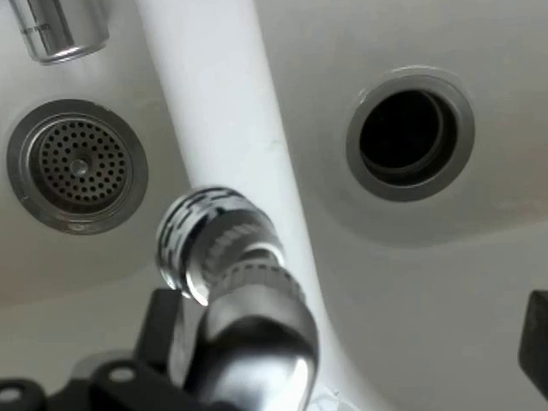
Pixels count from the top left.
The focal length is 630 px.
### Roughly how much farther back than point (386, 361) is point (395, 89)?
About 79 mm

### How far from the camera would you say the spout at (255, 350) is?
About 141 mm

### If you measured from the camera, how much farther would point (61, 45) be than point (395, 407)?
About 59 mm

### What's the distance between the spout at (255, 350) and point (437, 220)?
About 502 mm

